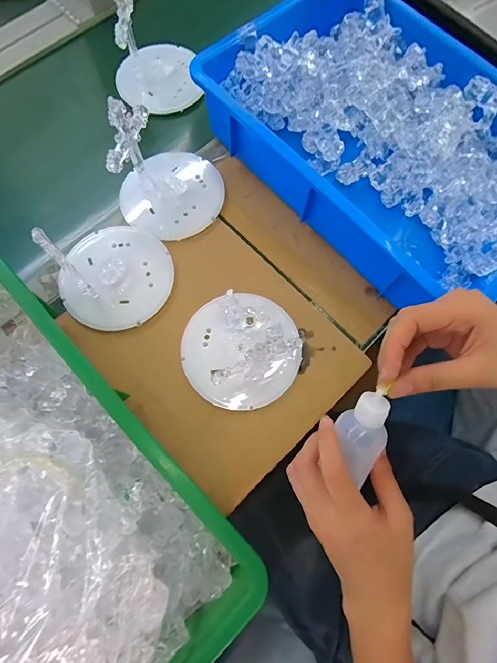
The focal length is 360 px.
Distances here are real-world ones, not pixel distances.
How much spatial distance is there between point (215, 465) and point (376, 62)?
50.2cm

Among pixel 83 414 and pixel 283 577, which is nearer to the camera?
pixel 83 414

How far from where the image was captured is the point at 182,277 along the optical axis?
17.11 inches

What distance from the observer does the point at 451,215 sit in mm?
418

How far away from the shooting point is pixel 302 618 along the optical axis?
44.3 centimetres

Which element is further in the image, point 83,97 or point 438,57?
point 83,97

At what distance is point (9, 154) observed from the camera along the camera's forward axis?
864mm

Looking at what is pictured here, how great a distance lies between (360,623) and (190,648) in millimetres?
129

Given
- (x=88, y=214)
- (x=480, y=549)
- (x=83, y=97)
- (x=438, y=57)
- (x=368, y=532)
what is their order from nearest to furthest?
(x=368, y=532) → (x=480, y=549) → (x=438, y=57) → (x=83, y=97) → (x=88, y=214)

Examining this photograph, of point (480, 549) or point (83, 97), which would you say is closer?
point (480, 549)

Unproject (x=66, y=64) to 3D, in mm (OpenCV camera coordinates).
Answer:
(-402, -590, 803)

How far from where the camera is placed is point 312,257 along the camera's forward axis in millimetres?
449

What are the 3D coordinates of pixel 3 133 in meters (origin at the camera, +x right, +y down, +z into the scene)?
(-0.567, -0.458, 0.840)

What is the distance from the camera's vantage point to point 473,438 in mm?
879

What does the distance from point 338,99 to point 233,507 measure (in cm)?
49.6

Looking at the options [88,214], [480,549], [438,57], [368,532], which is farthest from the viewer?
[88,214]

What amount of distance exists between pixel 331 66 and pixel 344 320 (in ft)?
1.06

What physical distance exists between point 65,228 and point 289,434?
908mm

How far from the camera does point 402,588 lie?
24.9 cm

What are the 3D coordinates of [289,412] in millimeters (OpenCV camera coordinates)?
(44, 88, 395)

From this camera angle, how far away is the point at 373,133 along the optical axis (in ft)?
1.46

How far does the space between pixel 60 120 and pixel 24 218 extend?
259mm

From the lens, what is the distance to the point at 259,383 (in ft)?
1.30
